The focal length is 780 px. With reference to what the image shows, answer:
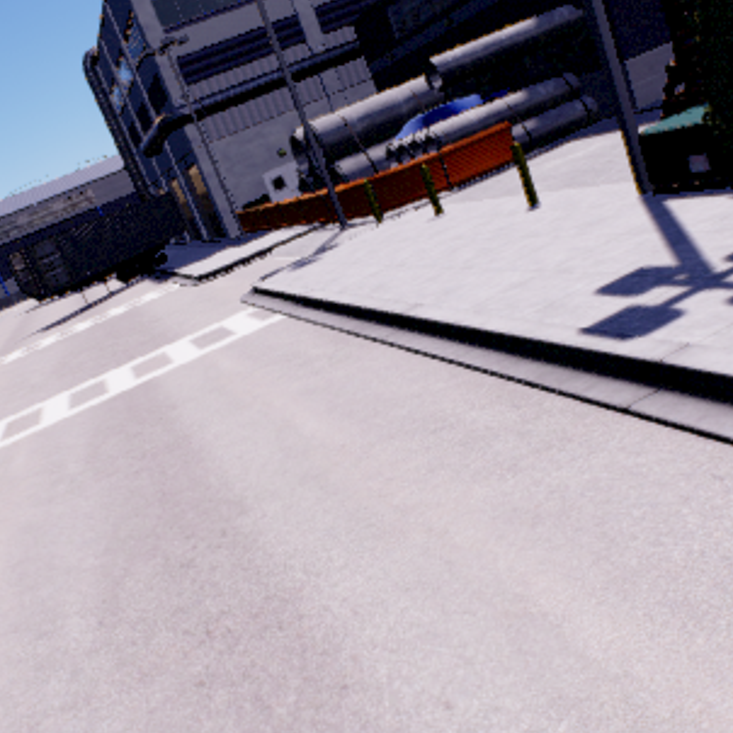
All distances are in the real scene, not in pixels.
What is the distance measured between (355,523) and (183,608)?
4.83 ft

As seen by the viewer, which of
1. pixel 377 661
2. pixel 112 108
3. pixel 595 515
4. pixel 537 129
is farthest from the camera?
pixel 112 108

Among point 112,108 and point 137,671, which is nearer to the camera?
point 137,671

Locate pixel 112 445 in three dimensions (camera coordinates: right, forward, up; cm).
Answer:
(-372, 1106, -114)

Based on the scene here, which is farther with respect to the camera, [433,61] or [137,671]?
[433,61]

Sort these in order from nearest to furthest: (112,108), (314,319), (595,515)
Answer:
1. (595,515)
2. (314,319)
3. (112,108)

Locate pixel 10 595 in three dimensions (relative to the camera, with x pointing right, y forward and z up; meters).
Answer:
(-3.43, 7.23, -2.20)

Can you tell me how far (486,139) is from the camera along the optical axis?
2380 centimetres

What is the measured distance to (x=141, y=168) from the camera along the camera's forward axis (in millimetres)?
61621

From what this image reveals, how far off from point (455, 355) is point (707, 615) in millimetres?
5222

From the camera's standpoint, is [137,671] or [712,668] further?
[137,671]

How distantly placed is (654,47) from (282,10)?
22.7 meters

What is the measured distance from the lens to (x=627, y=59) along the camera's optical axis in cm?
2459

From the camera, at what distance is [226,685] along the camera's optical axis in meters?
4.74

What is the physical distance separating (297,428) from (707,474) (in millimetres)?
4731

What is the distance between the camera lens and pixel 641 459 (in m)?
5.54

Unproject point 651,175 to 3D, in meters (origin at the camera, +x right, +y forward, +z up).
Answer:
(4.19, 11.90, 2.84)

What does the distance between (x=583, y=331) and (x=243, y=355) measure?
7318mm

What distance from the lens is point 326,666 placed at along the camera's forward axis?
4.59 m

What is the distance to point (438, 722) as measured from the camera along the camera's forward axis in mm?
3880

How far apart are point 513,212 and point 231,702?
1237 cm

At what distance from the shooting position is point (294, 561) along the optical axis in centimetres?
590

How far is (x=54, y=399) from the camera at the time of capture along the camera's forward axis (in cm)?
1647
